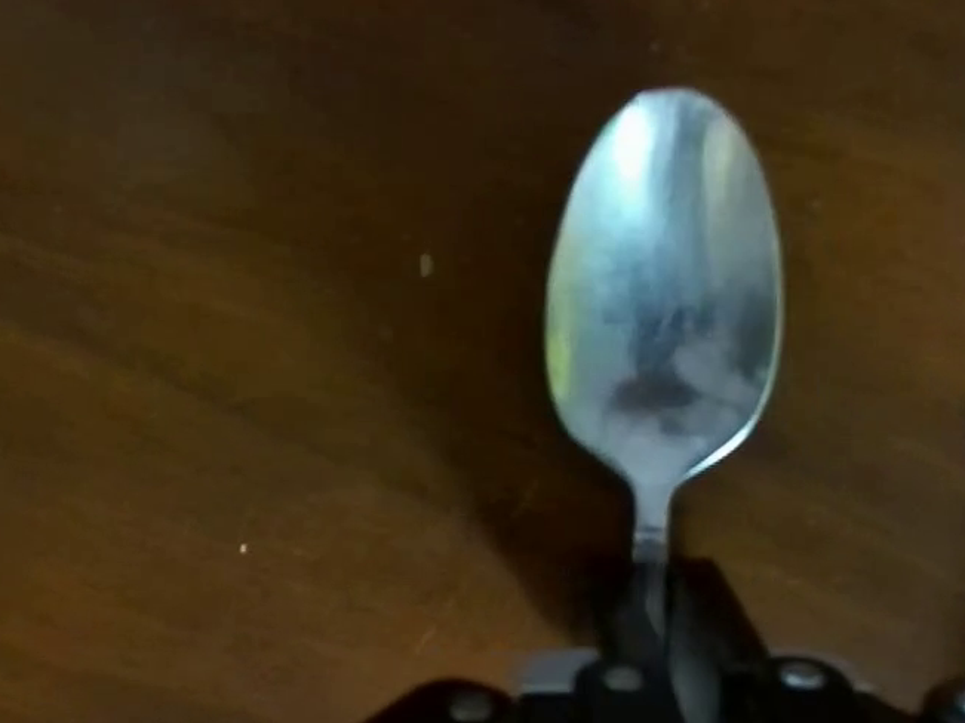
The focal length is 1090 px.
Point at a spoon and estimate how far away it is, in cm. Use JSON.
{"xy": [663, 271], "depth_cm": 15.7}
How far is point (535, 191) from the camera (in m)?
0.162
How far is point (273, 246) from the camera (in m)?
0.166
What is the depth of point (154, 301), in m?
0.169
